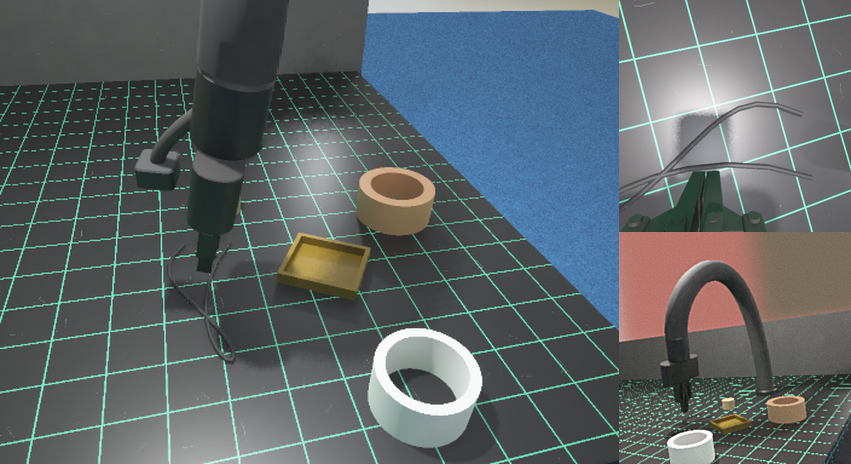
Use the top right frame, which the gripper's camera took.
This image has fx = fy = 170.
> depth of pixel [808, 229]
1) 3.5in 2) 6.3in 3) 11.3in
2
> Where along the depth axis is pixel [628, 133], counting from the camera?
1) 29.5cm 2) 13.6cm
2
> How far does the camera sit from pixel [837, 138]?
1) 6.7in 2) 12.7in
1
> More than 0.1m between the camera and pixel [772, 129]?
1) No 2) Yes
2
